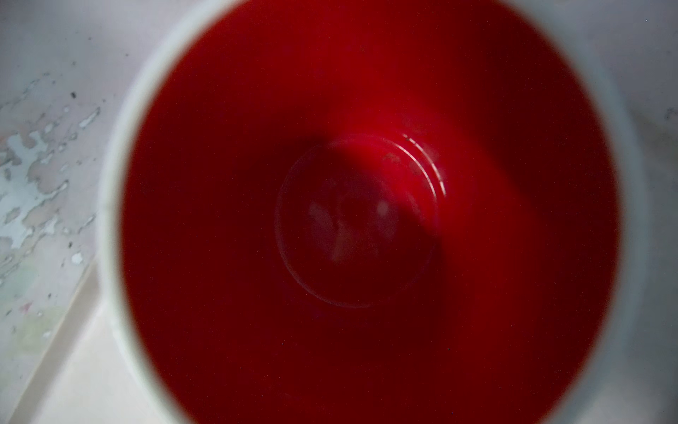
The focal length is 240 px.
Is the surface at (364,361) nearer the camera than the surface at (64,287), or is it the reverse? the surface at (364,361)
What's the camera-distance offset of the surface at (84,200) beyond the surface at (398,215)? 2.5cm
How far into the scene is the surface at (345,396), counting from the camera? 7.1cm
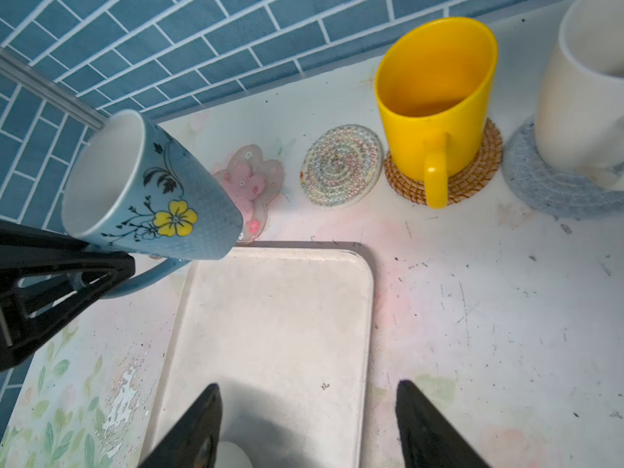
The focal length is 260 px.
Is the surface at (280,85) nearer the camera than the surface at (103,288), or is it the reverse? the surface at (103,288)
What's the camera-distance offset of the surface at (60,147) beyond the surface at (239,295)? 27.3cm
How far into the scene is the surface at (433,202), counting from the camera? 21.9cm
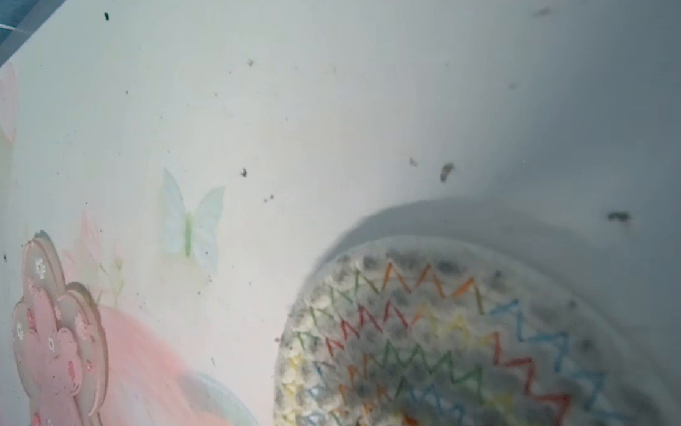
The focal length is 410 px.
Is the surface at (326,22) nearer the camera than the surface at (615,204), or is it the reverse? the surface at (615,204)
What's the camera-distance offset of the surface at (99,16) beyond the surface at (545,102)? 11.7cm
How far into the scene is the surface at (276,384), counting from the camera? 12.9cm
